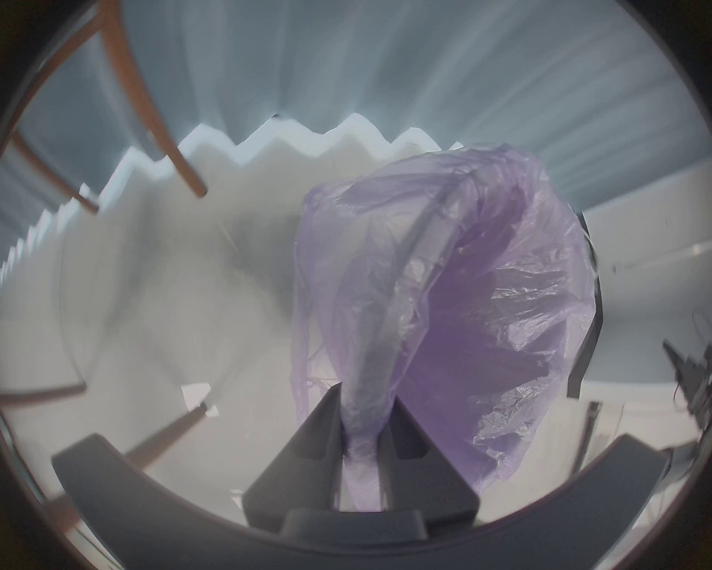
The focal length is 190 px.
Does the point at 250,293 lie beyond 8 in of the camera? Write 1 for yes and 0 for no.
1
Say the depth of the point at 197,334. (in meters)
0.281 m
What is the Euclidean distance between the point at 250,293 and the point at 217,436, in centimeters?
30.1 cm
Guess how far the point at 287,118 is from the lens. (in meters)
0.385 m
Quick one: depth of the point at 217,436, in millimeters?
262 mm
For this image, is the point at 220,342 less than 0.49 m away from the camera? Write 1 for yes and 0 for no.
1
